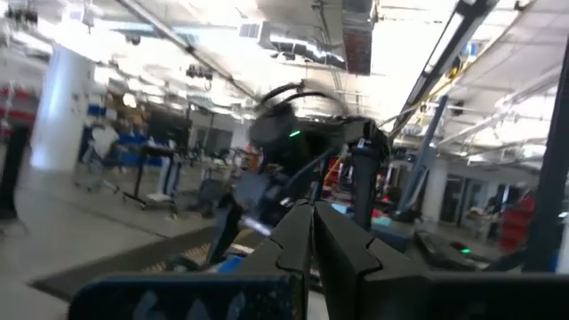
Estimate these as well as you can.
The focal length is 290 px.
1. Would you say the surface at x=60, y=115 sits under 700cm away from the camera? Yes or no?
yes
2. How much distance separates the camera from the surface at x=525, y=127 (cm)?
438.2cm
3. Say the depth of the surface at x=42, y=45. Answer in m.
4.392m
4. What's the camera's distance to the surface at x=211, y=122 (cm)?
537.9cm
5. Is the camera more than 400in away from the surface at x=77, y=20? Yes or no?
no
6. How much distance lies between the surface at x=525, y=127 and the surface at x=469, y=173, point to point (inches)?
40.7in
